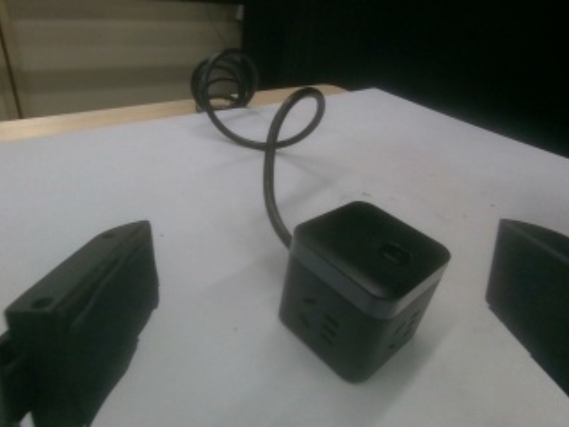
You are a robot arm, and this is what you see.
[request] I'm trying to figure out if the spot at (x=185, y=273) or the spot at (x=105, y=347) is closer to the camera. Which?
[reply] the spot at (x=105, y=347)
[request] Find the cube and give the pixel.
[reply] (x=365, y=285)
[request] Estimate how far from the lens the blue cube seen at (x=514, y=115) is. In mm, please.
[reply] blue cube not visible
